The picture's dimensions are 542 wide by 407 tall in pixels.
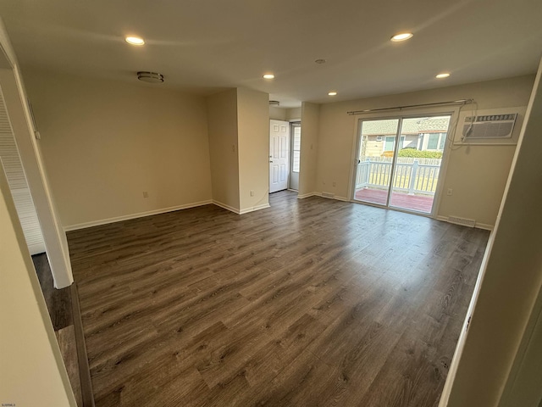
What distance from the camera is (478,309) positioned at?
0.50 meters

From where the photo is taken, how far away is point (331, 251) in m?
2.98

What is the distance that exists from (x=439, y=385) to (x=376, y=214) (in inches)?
138

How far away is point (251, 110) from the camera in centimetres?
417

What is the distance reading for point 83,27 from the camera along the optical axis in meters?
1.87

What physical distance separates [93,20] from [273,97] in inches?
137

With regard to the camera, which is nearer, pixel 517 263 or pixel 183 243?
pixel 517 263

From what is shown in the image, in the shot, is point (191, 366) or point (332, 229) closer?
point (191, 366)

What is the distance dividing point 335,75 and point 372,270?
2.67m

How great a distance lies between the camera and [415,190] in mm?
5680

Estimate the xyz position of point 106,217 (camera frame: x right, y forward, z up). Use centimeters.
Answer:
(-291, 392, -25)

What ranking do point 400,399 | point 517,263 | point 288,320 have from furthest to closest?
1. point 288,320
2. point 400,399
3. point 517,263

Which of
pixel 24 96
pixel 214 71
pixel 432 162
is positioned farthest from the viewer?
pixel 432 162

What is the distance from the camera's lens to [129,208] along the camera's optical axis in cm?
414

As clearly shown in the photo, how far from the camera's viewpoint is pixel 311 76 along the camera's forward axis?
322 centimetres

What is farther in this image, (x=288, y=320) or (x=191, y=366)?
(x=288, y=320)

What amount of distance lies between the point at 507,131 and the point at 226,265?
178 inches

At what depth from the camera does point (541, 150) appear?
0.40 m

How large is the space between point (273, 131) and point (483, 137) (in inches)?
166

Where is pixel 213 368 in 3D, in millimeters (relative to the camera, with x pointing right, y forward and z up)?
(-376, 1458, -1084)

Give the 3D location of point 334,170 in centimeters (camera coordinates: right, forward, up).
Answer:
(161, 558, 82)

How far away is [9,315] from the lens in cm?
45

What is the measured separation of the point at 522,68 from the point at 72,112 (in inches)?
247
